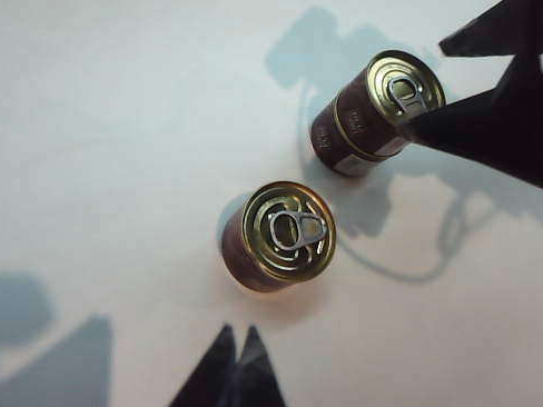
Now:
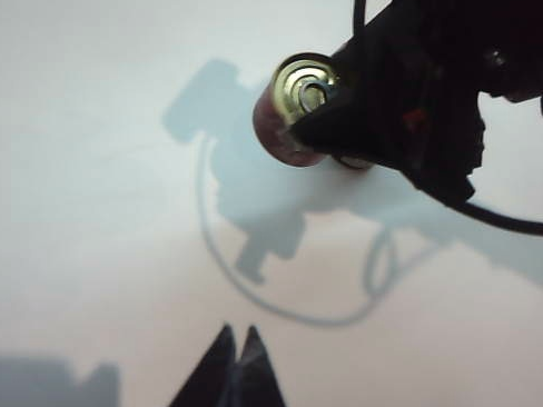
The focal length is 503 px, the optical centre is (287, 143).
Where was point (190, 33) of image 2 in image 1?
out of view
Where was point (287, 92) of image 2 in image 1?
moved
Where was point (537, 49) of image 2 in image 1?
moved
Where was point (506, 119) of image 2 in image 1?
hidden
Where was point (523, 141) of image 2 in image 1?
hidden
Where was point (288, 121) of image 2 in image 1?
moved
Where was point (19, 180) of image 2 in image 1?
out of view
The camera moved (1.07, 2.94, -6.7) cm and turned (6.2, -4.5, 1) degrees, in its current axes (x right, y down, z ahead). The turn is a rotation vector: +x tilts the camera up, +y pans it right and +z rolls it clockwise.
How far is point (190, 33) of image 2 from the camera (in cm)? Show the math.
Match in image 1: out of view, so can't triangulate
Depth by eye ≈ 41.2 cm
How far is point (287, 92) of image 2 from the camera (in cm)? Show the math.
Match in image 1: it moved, so can't triangulate
Depth by eye ≈ 25.7 cm
